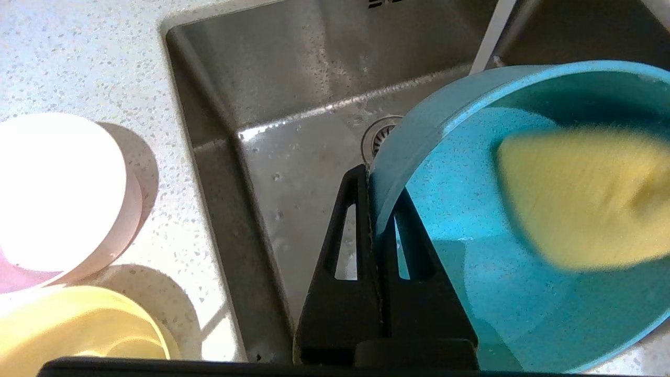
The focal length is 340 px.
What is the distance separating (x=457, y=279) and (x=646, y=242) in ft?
0.249

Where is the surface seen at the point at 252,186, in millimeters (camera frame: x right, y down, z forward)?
(-119, -10, 484)

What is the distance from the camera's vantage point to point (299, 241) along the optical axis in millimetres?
462

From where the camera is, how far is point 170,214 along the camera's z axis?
10.84 inches

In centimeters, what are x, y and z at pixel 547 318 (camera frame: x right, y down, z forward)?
(10.0, 5.8, 15.8)

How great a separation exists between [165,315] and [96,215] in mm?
108

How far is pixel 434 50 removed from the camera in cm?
46.7

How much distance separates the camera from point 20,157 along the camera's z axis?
0.822 ft

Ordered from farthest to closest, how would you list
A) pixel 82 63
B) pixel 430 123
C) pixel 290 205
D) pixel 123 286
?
pixel 290 205 → pixel 82 63 → pixel 123 286 → pixel 430 123

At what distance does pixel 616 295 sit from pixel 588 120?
0.075m

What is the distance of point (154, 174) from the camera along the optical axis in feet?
0.955

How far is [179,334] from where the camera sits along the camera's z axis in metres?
0.237

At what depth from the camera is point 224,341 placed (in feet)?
0.772

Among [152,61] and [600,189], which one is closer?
[600,189]

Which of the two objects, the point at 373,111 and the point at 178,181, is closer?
the point at 178,181

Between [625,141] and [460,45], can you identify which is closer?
[625,141]

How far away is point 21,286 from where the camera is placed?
0.232m

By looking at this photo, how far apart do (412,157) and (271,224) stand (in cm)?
38.5

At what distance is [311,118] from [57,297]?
0.378 m

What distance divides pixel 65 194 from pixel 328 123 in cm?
33.3

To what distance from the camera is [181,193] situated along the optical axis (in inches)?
11.17

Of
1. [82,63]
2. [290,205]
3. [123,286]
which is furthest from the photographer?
[290,205]

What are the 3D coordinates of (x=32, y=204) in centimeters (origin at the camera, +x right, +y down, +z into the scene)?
(-24.0, 0.9, 26.6)
